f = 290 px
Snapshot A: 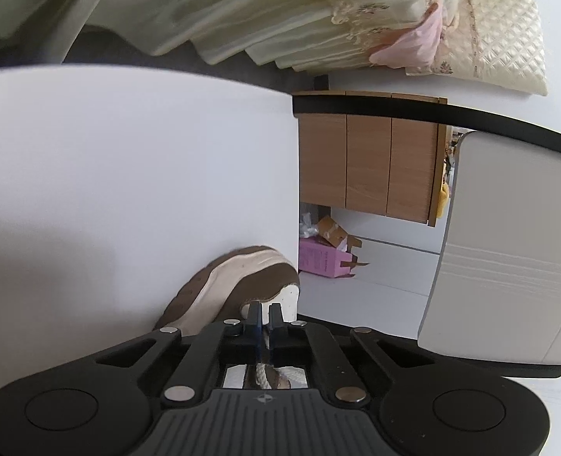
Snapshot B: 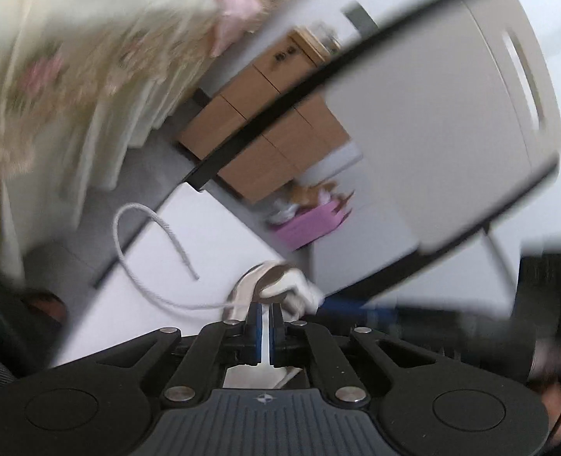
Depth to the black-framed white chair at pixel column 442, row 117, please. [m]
0.299 m or so.
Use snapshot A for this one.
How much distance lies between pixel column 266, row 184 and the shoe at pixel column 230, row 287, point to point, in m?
They're about 0.121 m apart.
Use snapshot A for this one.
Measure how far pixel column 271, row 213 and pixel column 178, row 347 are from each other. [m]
Looks like 0.221 m.
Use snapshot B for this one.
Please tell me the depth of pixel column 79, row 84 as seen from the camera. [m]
It's about 0.202 m away.
